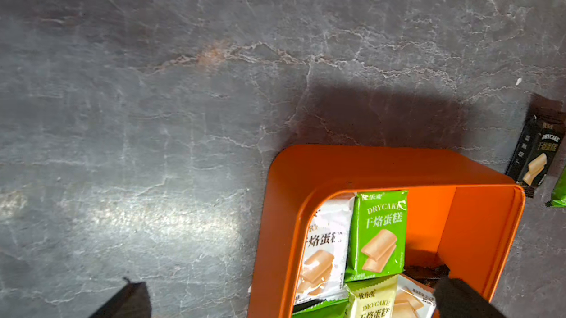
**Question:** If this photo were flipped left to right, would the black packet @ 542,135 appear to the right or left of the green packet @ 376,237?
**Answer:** Left.

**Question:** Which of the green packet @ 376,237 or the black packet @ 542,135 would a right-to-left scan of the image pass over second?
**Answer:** The green packet.

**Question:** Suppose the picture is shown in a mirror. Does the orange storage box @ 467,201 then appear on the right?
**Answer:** No.

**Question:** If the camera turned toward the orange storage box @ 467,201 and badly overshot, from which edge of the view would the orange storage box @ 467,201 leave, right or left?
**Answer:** Left.

